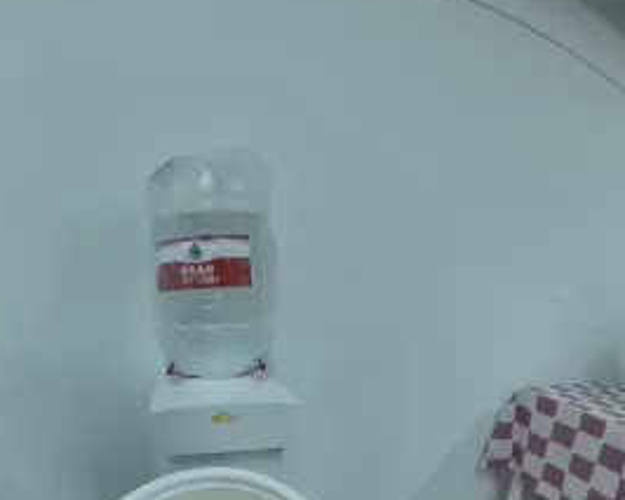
Measured from the camera, the spot at column 243, row 353 is 68.1 centimetres away.
The distance between the lens and the spot at column 487, row 468 is 109.2 centimetres.
The estimated depth of the spot at column 452, row 198 from the camera is 109.9 centimetres.
Along the camera's viewing axis, the spot at column 473, row 95 is 116.7 centimetres out.
